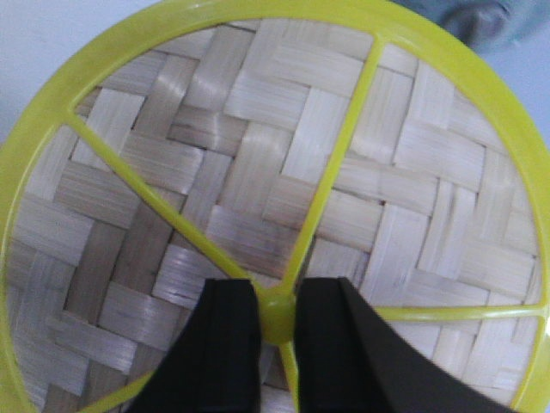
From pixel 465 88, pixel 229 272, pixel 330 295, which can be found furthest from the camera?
pixel 465 88

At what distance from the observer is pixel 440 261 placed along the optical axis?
0.450ft

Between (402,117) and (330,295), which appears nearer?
(330,295)

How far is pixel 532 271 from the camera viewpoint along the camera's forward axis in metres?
0.144

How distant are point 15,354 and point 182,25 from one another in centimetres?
12.6

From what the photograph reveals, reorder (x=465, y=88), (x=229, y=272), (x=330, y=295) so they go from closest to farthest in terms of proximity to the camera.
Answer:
(x=330, y=295)
(x=229, y=272)
(x=465, y=88)

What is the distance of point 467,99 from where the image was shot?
0.510 ft

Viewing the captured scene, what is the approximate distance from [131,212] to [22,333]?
0.054 metres

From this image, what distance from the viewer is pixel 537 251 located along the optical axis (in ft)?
0.480

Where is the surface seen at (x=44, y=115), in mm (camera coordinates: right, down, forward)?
(-79, -28, 148)

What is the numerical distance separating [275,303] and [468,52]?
114mm

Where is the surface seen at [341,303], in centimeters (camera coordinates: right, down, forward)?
(1.7, 2.6, 10.2)

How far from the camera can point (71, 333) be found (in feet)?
0.441

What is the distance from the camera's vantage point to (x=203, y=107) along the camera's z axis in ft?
0.472

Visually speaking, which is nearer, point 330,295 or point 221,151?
point 330,295

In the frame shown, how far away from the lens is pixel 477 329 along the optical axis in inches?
5.38

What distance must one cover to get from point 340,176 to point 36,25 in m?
0.343

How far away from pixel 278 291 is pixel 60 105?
9.9 cm

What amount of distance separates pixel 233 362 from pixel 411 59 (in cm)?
12.5

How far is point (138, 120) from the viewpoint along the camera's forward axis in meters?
0.145

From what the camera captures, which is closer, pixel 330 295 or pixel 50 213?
pixel 330 295

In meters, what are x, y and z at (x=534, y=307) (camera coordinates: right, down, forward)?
(0.087, 0.037, 0.141)

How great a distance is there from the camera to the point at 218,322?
92 millimetres
